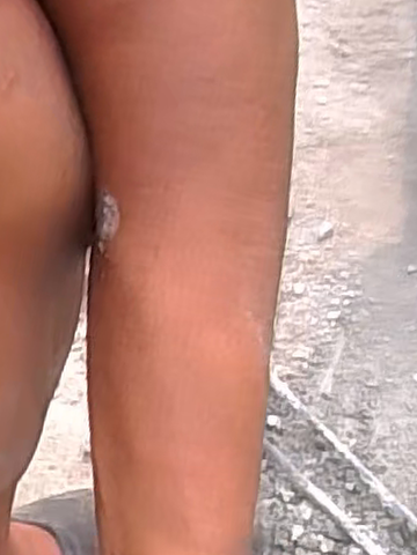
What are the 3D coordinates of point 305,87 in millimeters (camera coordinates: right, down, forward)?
(108, -205, 914)

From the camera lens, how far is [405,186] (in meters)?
0.81

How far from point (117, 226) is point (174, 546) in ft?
0.34

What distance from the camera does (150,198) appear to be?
0.864 ft

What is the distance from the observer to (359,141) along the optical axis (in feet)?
2.81

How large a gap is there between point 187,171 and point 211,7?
48 millimetres

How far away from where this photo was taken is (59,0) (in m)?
0.26

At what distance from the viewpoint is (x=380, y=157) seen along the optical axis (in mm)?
841

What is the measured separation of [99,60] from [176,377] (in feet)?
0.32

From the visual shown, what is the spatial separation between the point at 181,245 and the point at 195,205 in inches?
0.53

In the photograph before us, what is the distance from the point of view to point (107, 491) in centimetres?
27.8

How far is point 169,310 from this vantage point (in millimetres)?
260

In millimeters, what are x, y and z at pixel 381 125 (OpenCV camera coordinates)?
(183, -157, 860)

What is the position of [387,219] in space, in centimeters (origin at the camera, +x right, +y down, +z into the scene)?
(17.6, -5.6, 79.2)

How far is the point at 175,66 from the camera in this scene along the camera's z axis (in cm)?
25.3

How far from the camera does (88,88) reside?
268 mm

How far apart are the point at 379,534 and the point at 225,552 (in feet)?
1.28

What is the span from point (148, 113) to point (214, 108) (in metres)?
0.02
